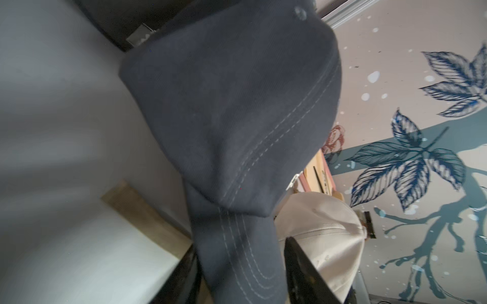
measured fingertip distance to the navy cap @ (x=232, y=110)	7 centimeters
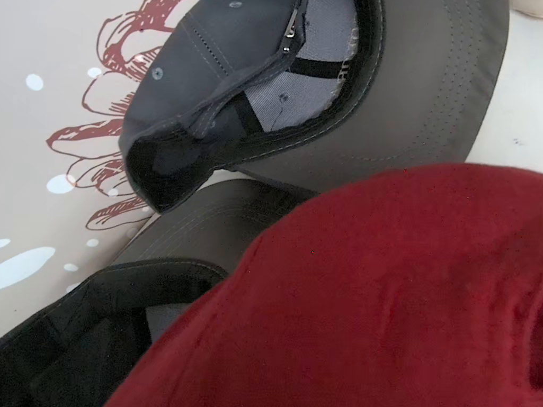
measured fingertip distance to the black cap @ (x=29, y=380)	24 centimeters
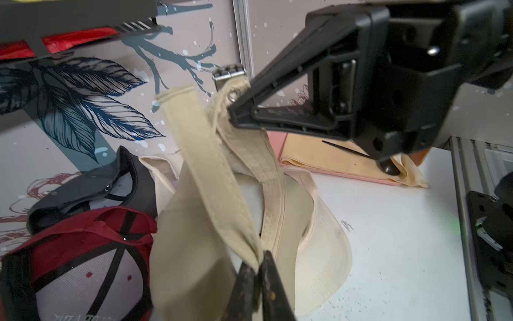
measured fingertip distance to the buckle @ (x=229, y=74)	10 centimeters
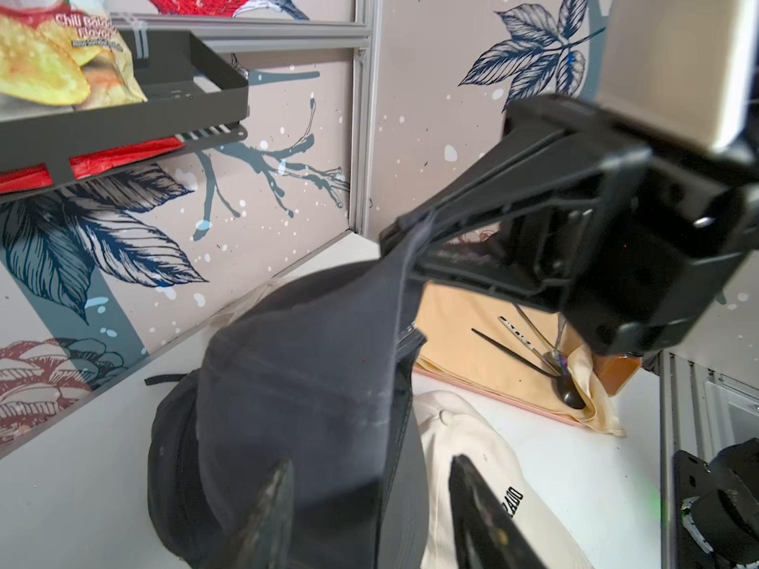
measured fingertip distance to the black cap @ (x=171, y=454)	32 centimeters
